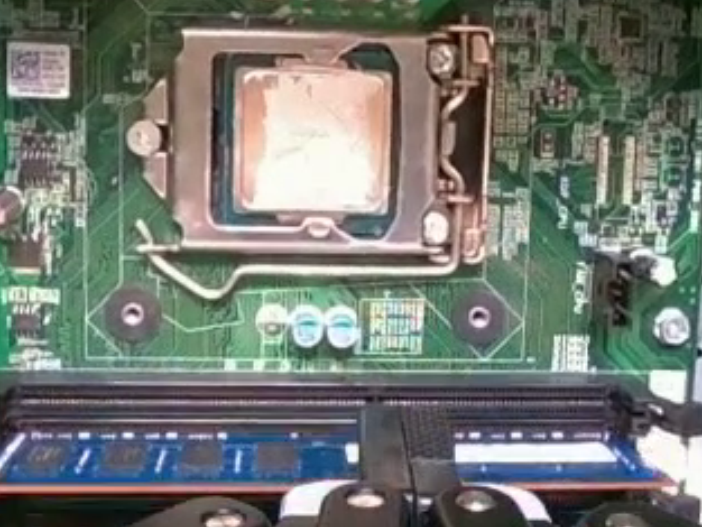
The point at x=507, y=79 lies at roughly 0.19 meters from the camera.
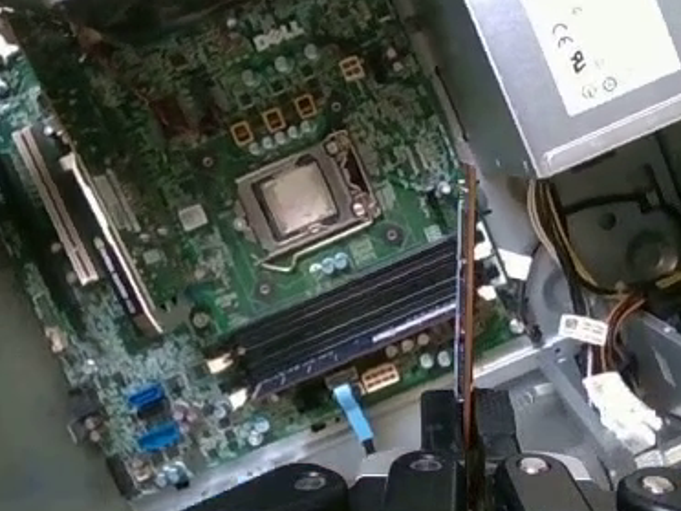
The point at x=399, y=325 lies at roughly 0.38 meters from the camera.
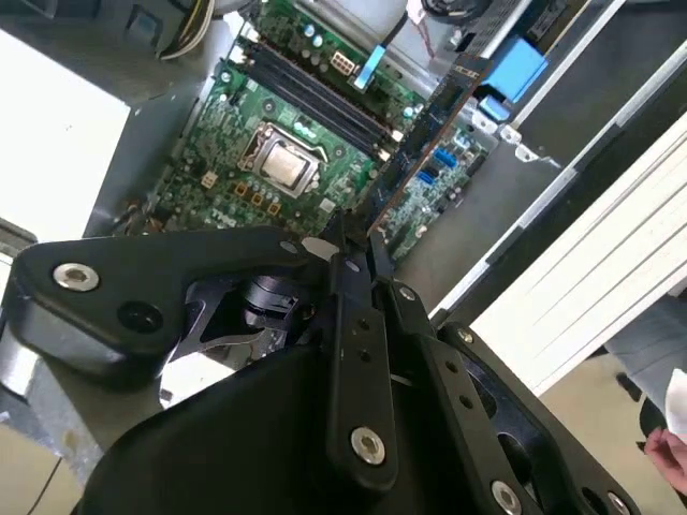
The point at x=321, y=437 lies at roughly 0.06 meters from the camera.
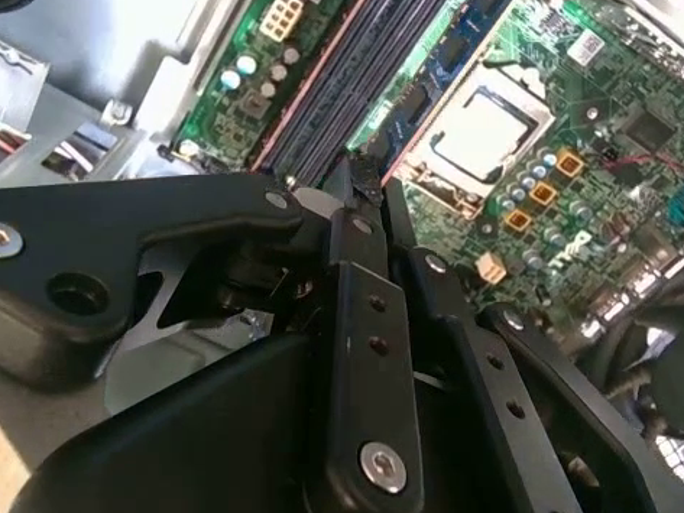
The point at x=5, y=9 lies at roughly 0.22 meters from the camera.
